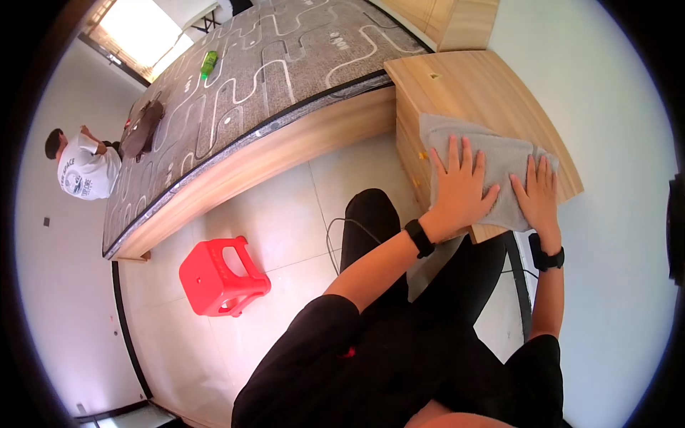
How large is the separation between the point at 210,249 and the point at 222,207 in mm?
370

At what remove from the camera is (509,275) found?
2.277ft

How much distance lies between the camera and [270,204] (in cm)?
95.0

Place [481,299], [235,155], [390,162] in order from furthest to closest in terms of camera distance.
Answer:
1. [390,162]
2. [235,155]
3. [481,299]

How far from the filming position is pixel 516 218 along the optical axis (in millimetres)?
303

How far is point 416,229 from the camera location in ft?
1.054

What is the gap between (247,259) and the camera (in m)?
0.856

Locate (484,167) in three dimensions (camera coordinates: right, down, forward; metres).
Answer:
(0.231, -0.107, 0.317)

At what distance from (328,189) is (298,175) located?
0.503 feet

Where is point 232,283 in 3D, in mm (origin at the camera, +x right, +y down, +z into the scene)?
(-455, 208, 742)

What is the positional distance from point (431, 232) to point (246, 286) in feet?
2.575

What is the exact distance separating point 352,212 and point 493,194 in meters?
0.361

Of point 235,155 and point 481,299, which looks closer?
point 481,299

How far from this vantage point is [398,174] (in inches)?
37.63

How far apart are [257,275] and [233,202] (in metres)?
0.406

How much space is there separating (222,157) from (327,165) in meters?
0.473

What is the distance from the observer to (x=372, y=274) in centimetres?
34.1

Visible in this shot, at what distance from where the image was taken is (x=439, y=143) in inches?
13.68

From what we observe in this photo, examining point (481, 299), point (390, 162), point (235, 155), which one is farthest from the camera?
point (390, 162)

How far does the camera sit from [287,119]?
0.520 m

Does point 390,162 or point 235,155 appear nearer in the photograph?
point 235,155

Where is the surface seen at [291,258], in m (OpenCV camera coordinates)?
(-0.248, 0.121, 0.897)
